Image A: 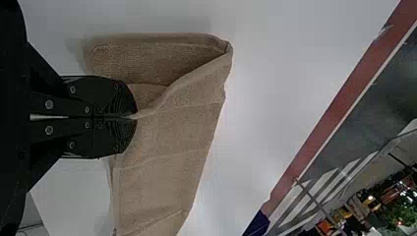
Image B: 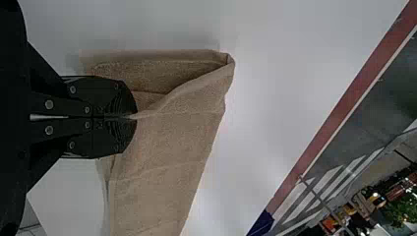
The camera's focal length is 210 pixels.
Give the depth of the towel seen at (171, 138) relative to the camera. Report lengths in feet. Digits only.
1.1
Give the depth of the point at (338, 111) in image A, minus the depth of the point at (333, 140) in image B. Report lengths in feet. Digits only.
-1.8
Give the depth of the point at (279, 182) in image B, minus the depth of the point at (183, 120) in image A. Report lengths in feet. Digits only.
1.2
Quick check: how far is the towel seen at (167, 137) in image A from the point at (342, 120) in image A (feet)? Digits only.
10.7
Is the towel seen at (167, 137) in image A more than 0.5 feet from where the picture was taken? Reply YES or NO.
YES.
